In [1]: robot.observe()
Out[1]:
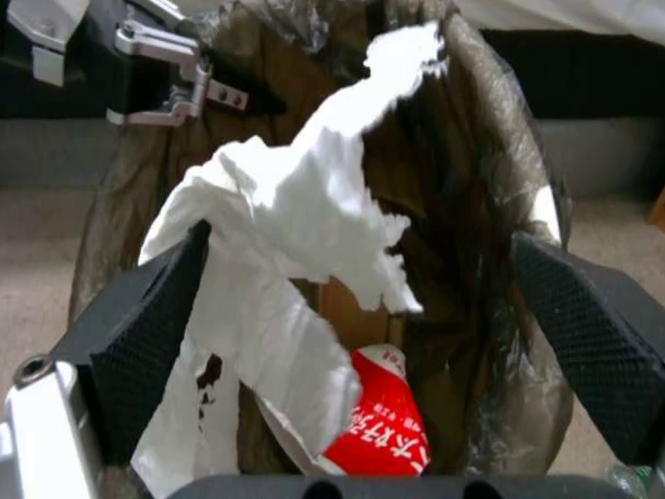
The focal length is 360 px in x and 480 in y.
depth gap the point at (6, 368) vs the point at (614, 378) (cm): 48.8
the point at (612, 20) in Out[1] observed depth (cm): 61.7
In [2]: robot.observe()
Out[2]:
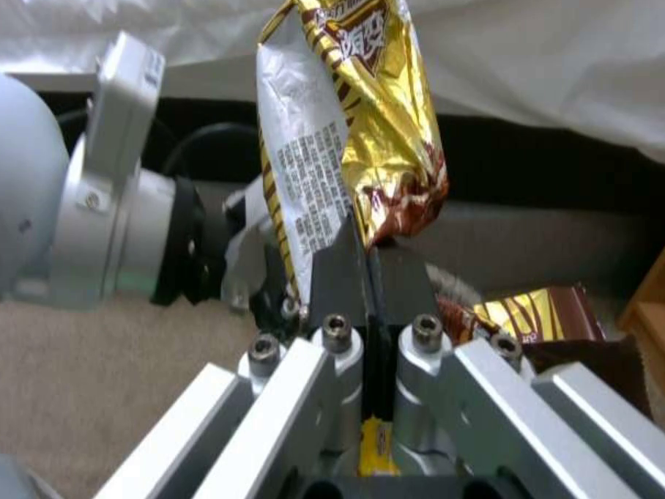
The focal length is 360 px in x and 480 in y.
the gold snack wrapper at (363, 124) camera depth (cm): 13.0
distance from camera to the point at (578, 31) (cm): 47.6
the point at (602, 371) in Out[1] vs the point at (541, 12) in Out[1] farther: point at (541, 12) in Out[1]
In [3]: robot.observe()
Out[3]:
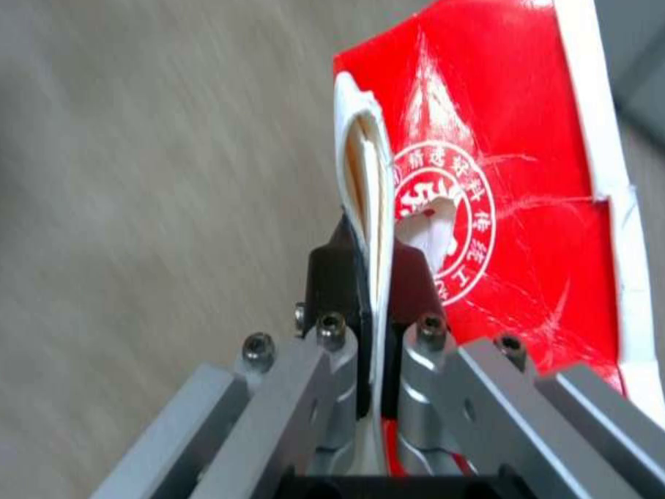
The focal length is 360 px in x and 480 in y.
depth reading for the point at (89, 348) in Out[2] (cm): 69.3
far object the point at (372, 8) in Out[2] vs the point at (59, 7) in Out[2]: point at (59, 7) in Out[2]
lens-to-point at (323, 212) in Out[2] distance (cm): 13.4
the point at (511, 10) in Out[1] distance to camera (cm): 59.7
